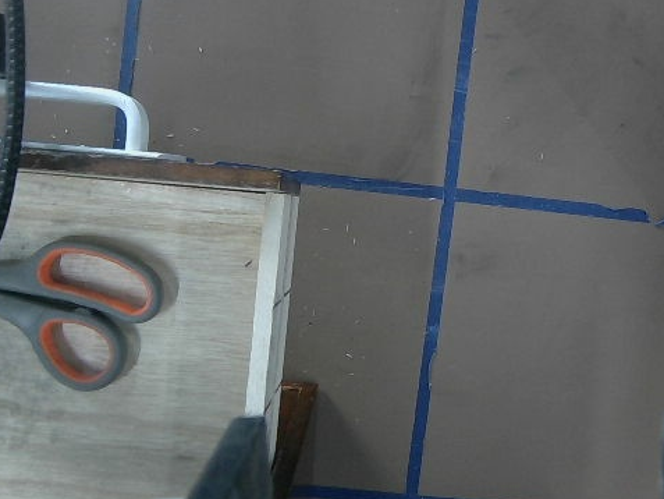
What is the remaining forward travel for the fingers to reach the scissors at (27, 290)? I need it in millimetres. It's 187mm.
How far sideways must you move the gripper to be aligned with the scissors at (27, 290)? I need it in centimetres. Looks like 22.2cm to the left.
